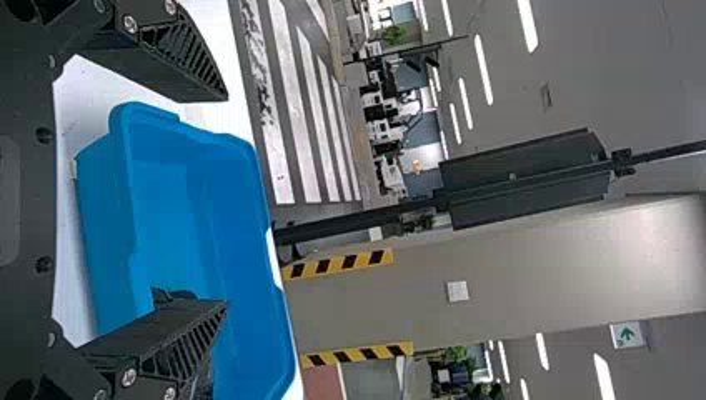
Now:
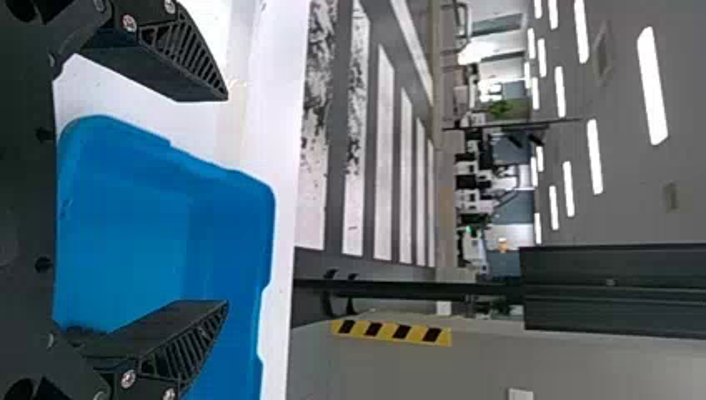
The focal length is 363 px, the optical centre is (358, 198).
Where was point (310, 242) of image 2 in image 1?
hidden
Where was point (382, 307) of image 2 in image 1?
[322, 246]
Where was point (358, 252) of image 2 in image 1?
[291, 200]
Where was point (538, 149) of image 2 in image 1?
[434, 70]
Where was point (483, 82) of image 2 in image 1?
[373, 8]
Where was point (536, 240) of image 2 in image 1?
[445, 156]
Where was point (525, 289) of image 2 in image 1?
[449, 197]
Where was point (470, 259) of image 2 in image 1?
[390, 185]
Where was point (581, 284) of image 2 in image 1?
[492, 182]
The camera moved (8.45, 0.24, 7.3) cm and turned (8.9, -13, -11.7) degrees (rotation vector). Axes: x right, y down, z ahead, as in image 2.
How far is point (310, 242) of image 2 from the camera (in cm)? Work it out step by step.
Same point in image 1: hidden, so can't triangulate
Estimated depth ≈ 224.8 cm
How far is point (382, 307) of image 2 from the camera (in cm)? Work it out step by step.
Same point in image 1: (322, 246)
Lens distortion: small
Corrected for the turn = (322, 246) rotated by (-8.9, 13, 11.7) degrees = (389, 305)
Shift in x = 389 − 382 = 7 px, too small to triangulate
Estimated depth ≈ 353.4 cm
